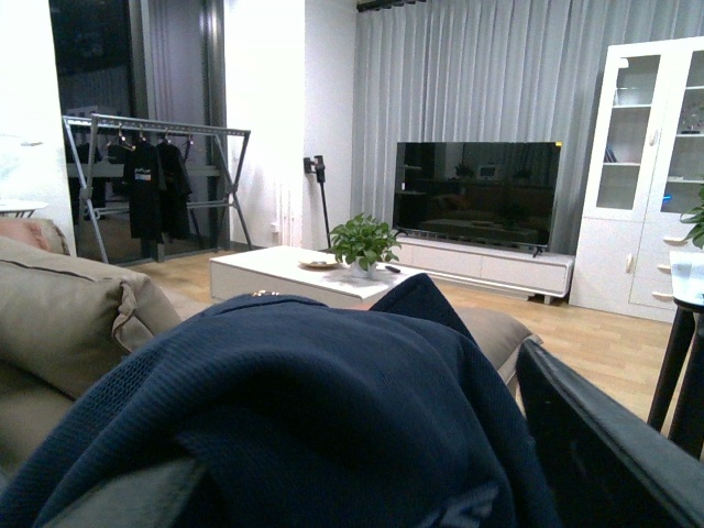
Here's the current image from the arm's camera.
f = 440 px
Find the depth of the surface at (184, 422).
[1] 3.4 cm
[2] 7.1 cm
2
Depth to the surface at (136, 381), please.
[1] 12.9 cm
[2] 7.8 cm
2
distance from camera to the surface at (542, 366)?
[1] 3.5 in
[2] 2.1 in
1
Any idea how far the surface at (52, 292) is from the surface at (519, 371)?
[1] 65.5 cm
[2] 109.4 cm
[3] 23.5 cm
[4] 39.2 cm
1
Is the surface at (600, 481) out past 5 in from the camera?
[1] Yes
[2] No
2
